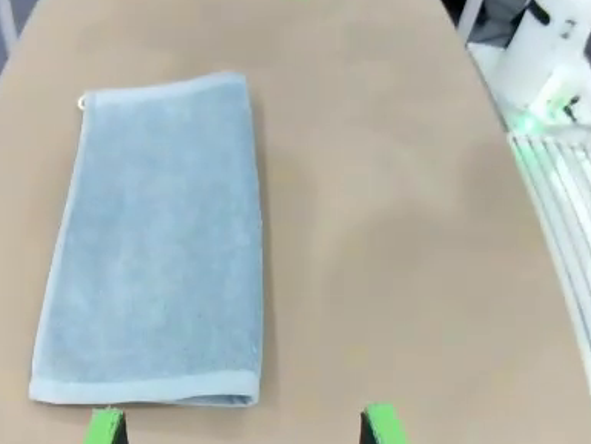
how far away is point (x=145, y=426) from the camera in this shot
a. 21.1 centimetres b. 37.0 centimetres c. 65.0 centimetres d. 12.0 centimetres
b. 37.0 centimetres
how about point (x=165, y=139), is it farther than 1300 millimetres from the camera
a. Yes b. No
b. No
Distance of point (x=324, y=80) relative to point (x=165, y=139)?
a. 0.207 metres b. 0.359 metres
a. 0.207 metres
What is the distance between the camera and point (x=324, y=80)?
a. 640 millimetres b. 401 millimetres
a. 640 millimetres
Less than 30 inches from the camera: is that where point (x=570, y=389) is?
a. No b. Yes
b. Yes
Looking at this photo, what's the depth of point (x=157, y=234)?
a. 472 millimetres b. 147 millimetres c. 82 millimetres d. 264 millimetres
a. 472 millimetres
